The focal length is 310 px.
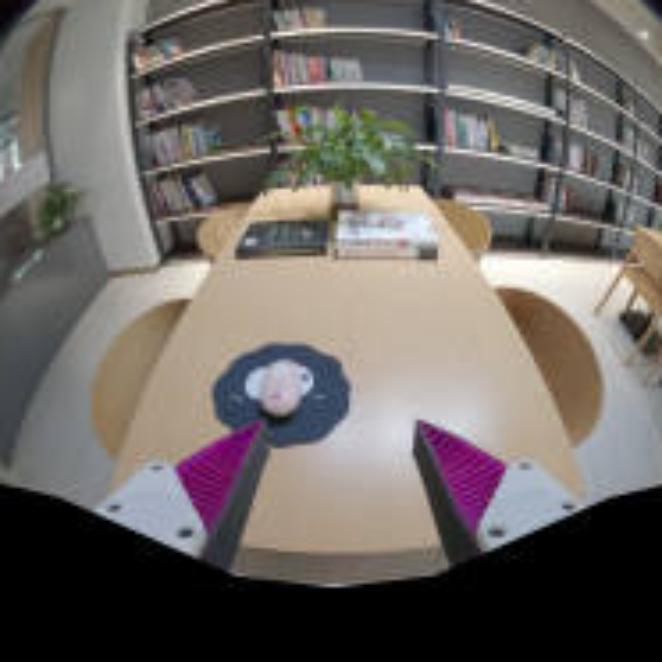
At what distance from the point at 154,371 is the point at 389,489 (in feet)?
1.47

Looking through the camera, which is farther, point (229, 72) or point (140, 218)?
point (140, 218)

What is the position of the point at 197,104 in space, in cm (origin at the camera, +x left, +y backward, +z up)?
(92.3, -154.1, 150.4)

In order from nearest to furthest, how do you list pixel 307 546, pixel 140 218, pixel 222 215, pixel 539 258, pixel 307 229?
pixel 307 546
pixel 307 229
pixel 222 215
pixel 140 218
pixel 539 258

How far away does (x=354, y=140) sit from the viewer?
0.78m

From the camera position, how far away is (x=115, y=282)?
90.84 inches

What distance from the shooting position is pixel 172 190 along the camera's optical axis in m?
2.07

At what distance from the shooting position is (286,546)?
30.3 centimetres

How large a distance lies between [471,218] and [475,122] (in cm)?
128.1

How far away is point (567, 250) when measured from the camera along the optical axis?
228.9 cm

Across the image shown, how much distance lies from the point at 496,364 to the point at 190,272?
2.39 metres

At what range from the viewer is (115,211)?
195.1cm

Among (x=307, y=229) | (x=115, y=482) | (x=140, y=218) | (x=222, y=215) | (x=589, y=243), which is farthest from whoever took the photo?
(x=589, y=243)

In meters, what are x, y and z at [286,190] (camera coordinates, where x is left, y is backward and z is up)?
(0.197, -1.250, 0.608)

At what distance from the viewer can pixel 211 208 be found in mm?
2135

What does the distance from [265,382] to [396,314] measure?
0.29 metres

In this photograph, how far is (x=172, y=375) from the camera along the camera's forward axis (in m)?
0.51

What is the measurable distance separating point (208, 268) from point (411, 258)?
2.02 meters

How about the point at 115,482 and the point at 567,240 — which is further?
the point at 567,240

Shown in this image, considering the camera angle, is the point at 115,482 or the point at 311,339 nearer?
the point at 115,482

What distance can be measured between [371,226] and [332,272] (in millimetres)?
196

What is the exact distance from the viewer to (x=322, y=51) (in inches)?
59.16

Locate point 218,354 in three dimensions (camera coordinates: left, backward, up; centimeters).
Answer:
(20.4, -54.4, -4.5)
